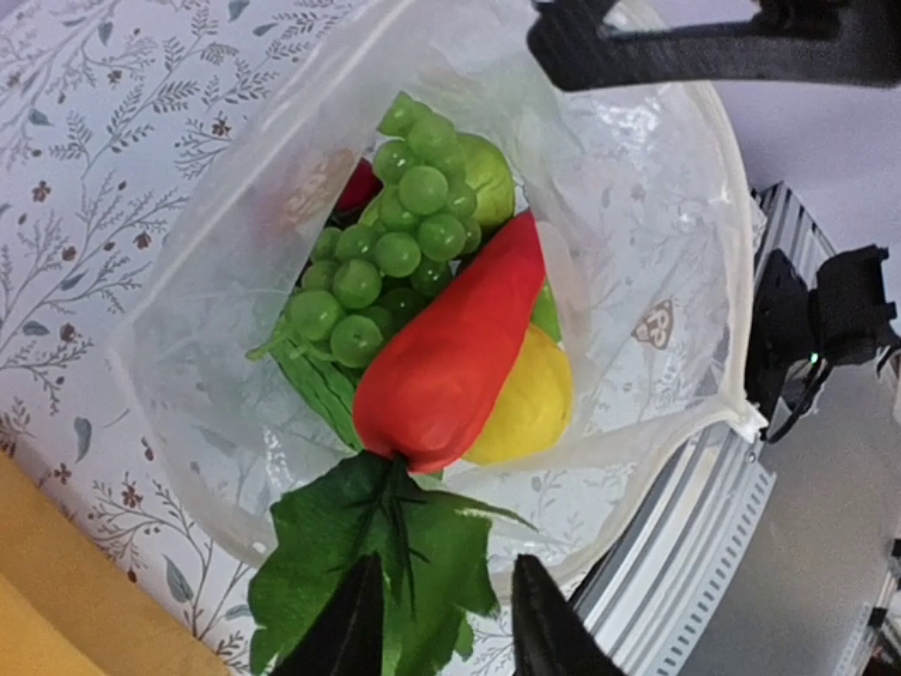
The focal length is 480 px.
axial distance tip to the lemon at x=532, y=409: 110 mm
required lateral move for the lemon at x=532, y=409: Right
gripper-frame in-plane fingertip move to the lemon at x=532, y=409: 37 mm to the right / 33 mm down
